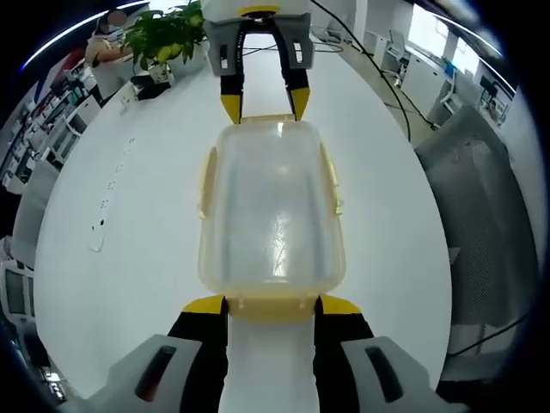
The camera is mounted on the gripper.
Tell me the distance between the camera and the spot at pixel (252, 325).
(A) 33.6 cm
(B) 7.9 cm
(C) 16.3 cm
C
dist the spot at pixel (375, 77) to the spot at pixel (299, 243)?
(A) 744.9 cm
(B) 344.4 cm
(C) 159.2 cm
B
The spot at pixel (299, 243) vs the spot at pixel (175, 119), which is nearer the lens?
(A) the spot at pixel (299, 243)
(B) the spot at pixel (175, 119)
A
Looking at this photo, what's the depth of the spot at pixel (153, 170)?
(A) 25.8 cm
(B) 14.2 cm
A
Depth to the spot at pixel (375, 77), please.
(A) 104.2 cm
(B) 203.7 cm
B
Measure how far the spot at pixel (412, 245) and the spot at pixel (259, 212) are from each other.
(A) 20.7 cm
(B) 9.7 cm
A
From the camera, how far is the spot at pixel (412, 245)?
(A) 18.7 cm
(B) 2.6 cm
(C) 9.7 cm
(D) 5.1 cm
A
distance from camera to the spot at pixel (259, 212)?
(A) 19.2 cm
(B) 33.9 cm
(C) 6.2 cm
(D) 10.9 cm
A
